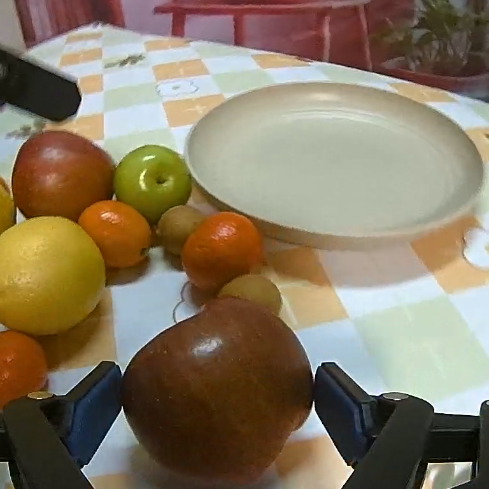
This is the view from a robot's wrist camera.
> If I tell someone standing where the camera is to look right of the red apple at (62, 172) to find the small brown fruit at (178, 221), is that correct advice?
Yes.
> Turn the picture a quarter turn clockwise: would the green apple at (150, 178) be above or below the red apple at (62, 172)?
Below.
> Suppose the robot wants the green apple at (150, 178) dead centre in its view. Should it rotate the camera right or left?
Left.
